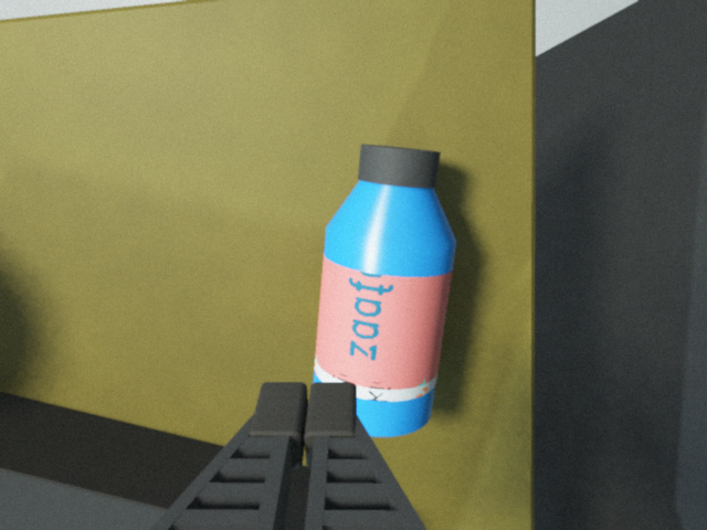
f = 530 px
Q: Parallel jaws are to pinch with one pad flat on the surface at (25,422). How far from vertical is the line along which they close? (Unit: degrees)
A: 90°.
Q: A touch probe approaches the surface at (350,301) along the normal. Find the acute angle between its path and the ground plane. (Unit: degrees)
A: 61°.
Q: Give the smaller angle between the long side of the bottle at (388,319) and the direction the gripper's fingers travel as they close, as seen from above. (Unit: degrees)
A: 84°.
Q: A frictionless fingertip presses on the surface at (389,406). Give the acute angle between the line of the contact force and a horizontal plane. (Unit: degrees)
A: 75°.
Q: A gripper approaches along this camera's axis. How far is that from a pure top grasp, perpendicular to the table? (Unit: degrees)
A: 14°.
